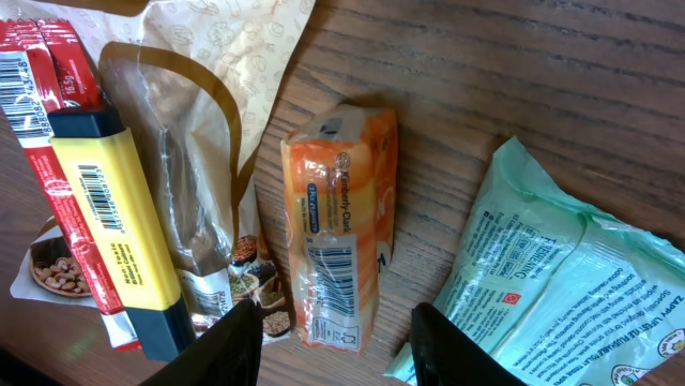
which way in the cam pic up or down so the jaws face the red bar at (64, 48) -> up
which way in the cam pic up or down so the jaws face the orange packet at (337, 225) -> up
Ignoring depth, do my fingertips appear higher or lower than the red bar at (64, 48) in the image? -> lower
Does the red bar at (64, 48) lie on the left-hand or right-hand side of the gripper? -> left
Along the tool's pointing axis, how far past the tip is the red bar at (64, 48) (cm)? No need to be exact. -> 6
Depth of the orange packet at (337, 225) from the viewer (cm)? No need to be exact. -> 10
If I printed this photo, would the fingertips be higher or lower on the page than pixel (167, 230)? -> lower
